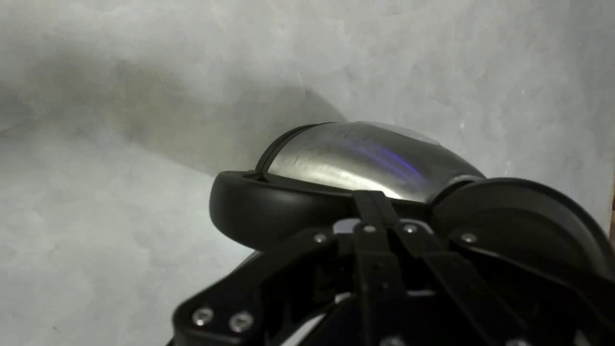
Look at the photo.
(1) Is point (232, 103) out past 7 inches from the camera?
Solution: Yes
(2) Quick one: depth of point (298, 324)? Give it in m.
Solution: Somewhere near 0.113 meters.
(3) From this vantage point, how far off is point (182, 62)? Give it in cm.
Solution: 34.3 centimeters, roughly.
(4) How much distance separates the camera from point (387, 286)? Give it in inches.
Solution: Roughly 3.5 inches from the viewpoint.
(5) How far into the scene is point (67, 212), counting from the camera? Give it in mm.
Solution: Estimated at 322 millimeters.
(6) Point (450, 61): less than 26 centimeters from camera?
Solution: No
